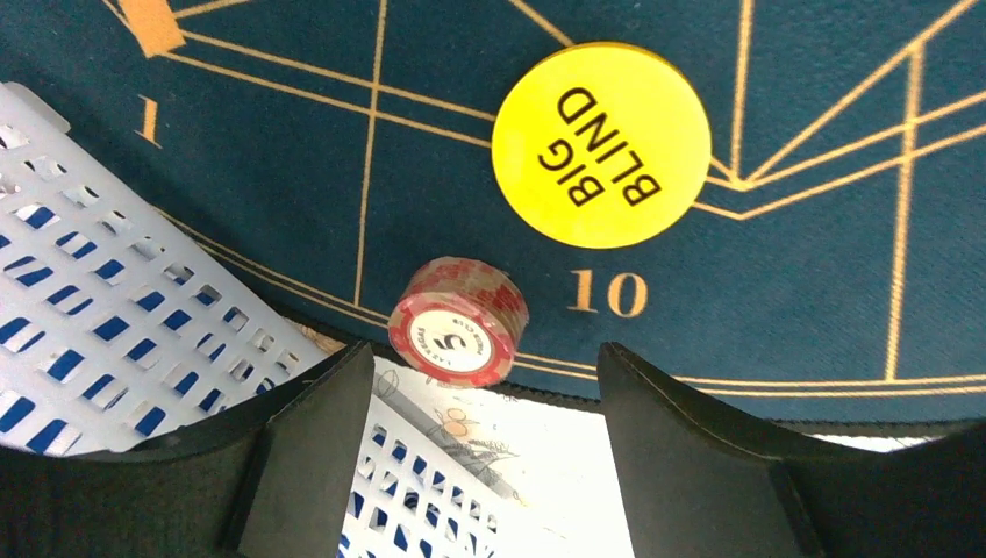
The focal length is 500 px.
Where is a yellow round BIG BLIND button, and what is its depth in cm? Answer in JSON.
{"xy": [600, 128], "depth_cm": 11.3}
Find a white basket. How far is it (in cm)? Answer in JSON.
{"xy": [142, 342], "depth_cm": 15.3}
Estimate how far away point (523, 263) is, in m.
0.15
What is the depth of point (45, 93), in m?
0.15
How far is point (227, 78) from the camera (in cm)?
13.5
